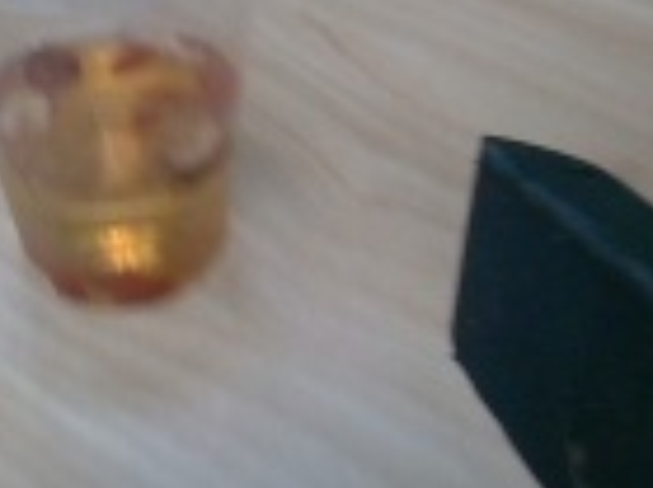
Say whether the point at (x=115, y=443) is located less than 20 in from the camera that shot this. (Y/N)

Y.

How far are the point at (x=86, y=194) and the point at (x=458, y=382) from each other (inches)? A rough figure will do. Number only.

3

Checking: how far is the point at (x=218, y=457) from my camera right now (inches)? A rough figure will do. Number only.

8

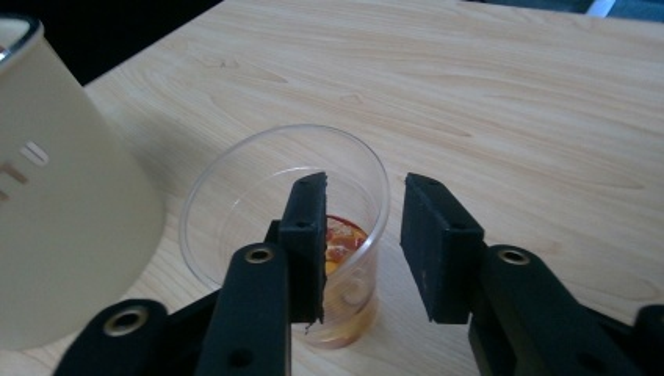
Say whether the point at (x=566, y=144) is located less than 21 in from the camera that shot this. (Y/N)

Y.

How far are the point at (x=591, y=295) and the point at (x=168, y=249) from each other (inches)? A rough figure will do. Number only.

9

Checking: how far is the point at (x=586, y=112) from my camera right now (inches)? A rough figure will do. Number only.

9

